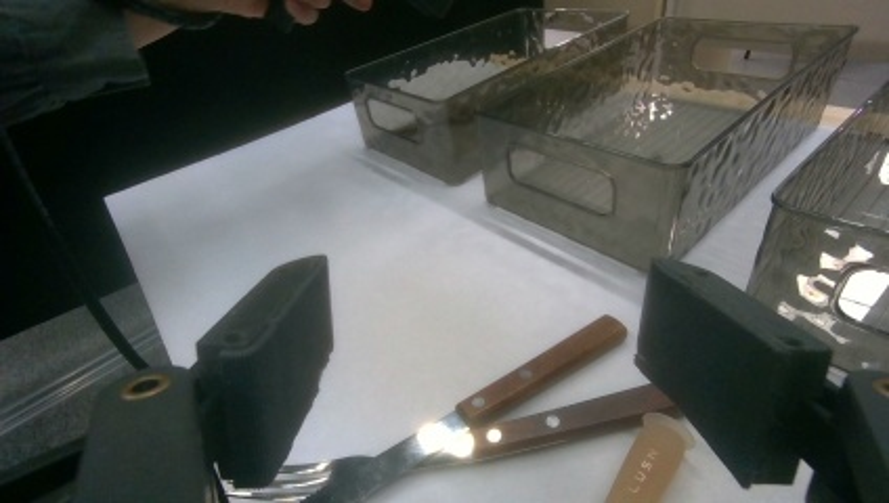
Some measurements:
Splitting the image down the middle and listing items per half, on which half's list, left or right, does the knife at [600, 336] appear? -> right
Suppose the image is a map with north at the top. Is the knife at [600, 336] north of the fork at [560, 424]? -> yes
